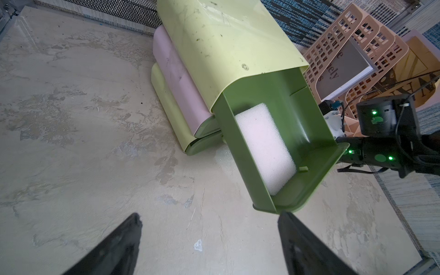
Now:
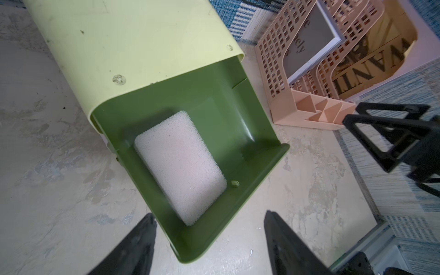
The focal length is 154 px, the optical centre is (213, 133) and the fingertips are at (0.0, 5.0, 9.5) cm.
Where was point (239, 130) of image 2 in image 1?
[296, 131]
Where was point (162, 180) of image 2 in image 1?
[253, 152]
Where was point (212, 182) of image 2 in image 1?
[286, 164]
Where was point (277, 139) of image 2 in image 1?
[333, 140]
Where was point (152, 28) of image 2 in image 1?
[255, 39]
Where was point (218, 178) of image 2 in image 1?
[289, 162]
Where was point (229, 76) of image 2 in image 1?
[288, 85]
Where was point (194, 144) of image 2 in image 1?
[272, 130]
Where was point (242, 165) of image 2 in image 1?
[300, 160]
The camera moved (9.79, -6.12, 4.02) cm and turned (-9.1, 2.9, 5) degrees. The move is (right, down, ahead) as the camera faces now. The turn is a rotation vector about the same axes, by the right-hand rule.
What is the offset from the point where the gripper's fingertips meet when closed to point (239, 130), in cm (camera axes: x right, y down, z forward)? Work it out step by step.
Same point in image 1: (296, 131)
Lens distortion: small
Corrected for the turn = (296, 131) rotated by (9.1, -2.9, -5) degrees = (286, 100)
Shift in x = 286 - 239 = 47 px
Pixels from centre = 286 - 213 = 73 px
Depth = (focal length * move right - pixels from centre * move ahead) / shift = (154 * 9.79 - 73 * 4.02) / 47 = (1507.66 - 293.46) / 47 = 1214.2 / 47 = 25.8 cm
Right of the camera = (x - centre x) * depth / focal length = (239 - 213) * 25.8 / 154 = 4.4 cm
Down from the camera = (y - centre y) * depth / focal length = (130 - 133) * 25.8 / 154 = -0.5 cm
Offset = (right, down, depth) - fingertips = (4.4, -0.5, 25.8) - (0.0, 5.0, 9.5) = (4.4, -5.5, 16.3) cm
Between the fingers? no
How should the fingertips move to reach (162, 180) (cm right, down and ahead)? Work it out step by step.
Same point in image 1: (253, 152)
Lens distortion: small
Corrected for the turn = (253, 152) rotated by (9.1, -2.9, -5) degrees = (245, 124)
Shift in x = 245 - 162 = 83 px
Pixels from centre = 245 - 213 = 32 px
Depth = (focal length * move right - pixels from centre * move ahead) / shift = (154 * 9.79 - 32 * 4.02) / 83 = (1507.66 - 128.64) / 83 = 1379.02 / 83 = 16.6 cm
Right of the camera ≈ -5.4 cm
Down from the camera ≈ 4.7 cm
Offset = (right, down, depth) - fingertips = (-5.4, 4.7, 16.6) - (0.0, 5.0, 9.5) = (-5.4, -0.3, 7.1) cm
Between the fingers? no
